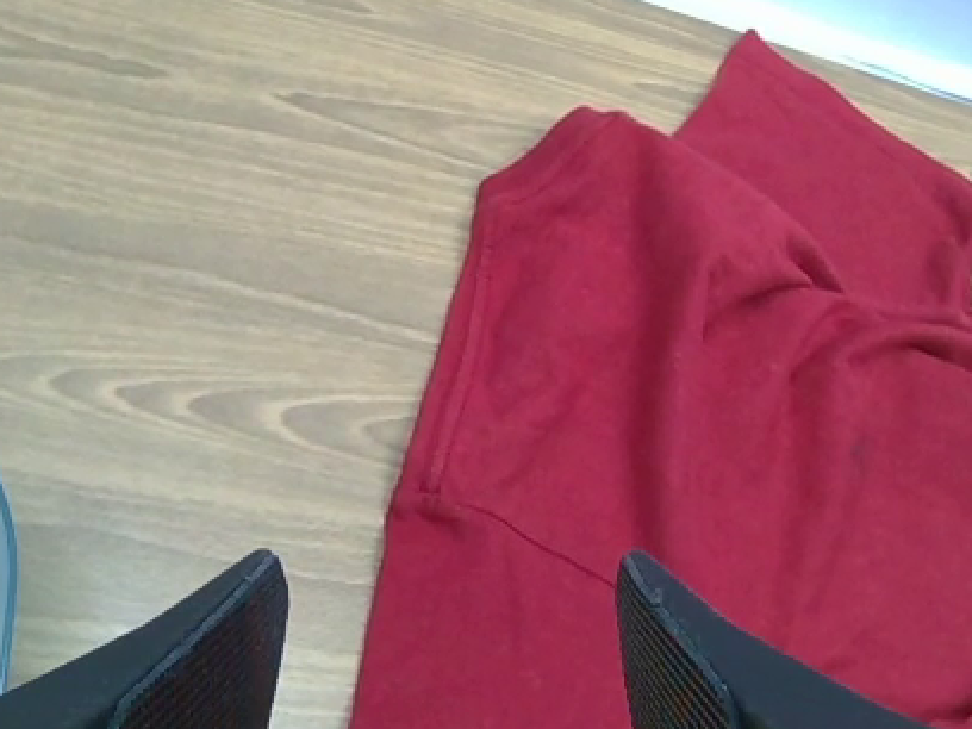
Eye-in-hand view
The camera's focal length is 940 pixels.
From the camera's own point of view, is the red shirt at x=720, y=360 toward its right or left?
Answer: right
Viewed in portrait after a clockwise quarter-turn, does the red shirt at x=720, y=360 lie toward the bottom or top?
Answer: bottom
